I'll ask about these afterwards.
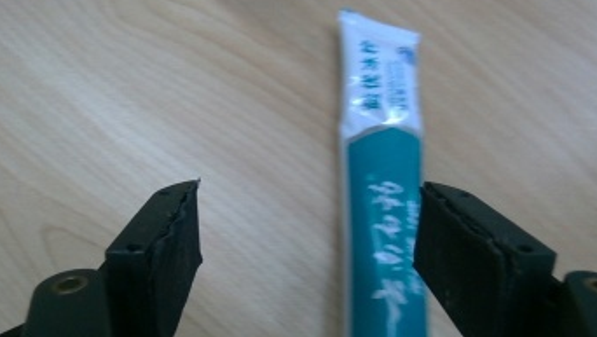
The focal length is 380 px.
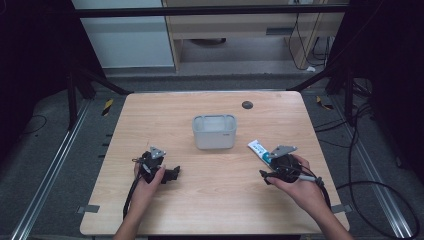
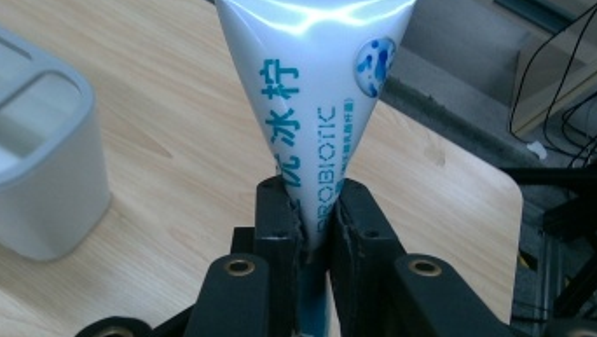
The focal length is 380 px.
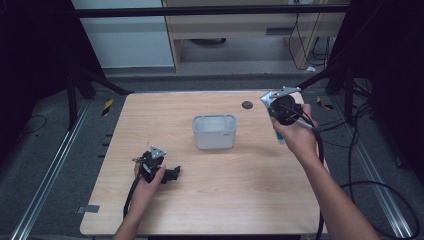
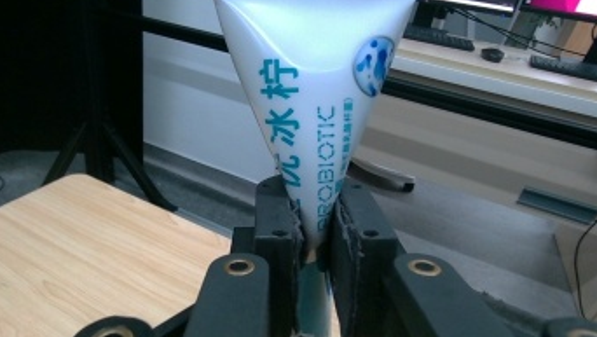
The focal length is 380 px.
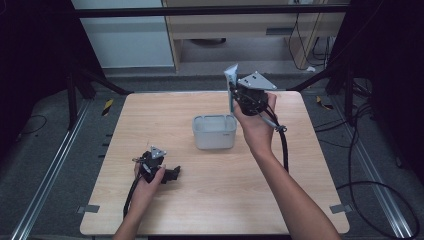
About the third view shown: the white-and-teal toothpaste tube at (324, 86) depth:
7.6 cm.
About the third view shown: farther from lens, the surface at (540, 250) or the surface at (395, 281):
The surface at (540, 250).
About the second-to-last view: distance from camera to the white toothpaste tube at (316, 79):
7.5 cm.
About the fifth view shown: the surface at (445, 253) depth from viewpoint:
150.7 cm.
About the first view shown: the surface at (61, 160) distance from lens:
15.3 cm.
